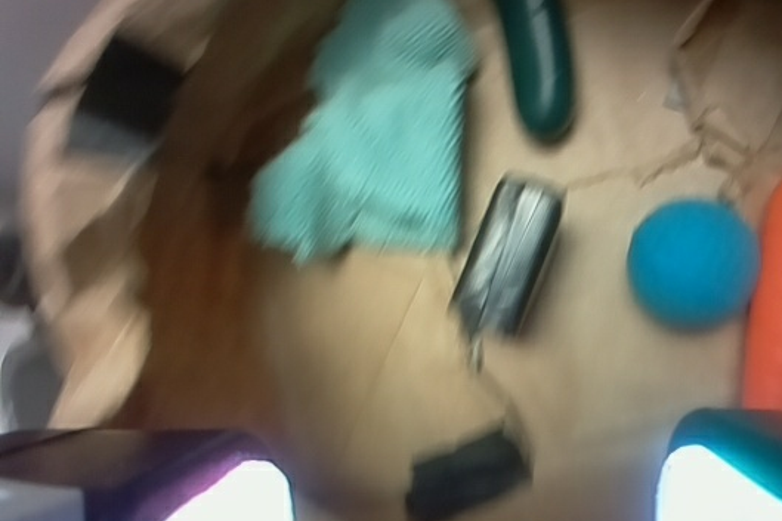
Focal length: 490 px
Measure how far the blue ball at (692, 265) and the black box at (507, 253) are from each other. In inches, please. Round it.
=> 2 in
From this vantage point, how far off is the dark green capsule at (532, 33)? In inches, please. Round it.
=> 7 in
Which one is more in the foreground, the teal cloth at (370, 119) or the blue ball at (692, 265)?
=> The blue ball
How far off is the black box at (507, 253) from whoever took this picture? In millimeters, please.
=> 152 mm
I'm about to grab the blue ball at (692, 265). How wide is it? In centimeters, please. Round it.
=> 4 cm
